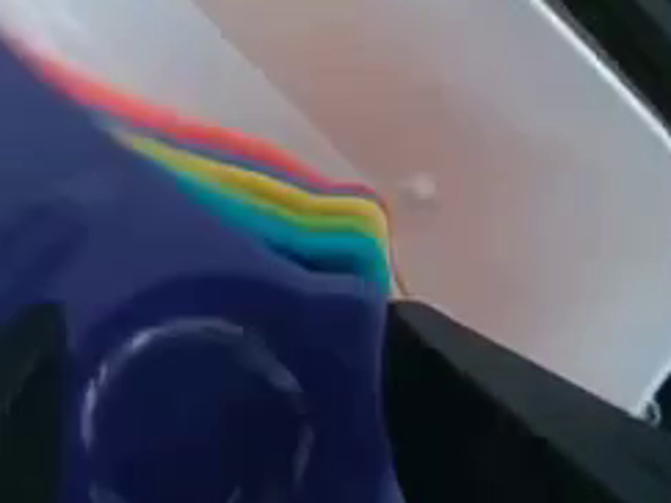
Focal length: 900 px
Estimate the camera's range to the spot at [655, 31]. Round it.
8in or so.
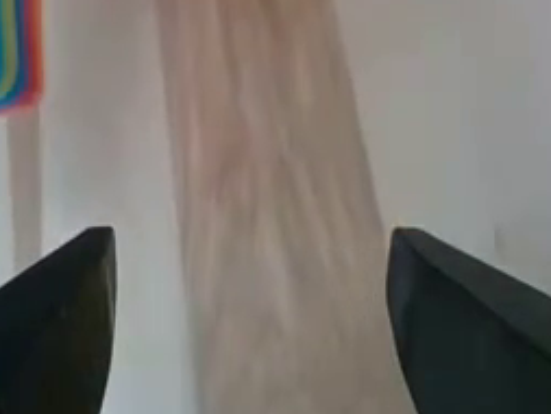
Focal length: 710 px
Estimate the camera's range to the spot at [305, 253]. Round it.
6in or so.
